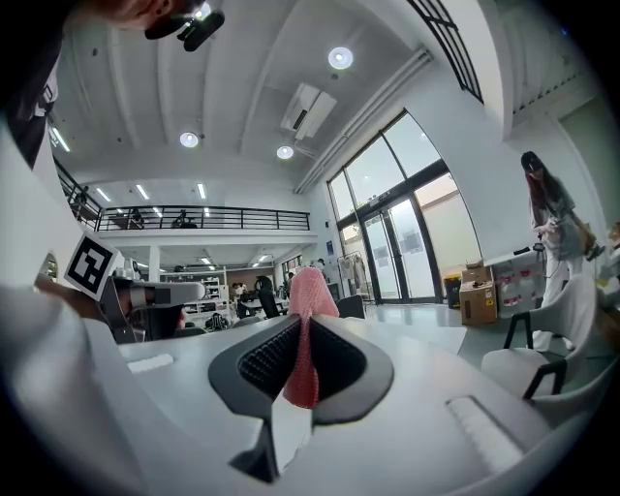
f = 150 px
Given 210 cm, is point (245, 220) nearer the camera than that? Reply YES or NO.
NO
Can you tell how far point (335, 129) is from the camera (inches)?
roughly 145.1 in
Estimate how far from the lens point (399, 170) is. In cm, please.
roughly 275.8 cm
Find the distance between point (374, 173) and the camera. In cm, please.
roughly 336.7 cm
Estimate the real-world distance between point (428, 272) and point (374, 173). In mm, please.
roughly 2640 mm
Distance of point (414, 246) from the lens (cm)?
roughly 262.7 cm
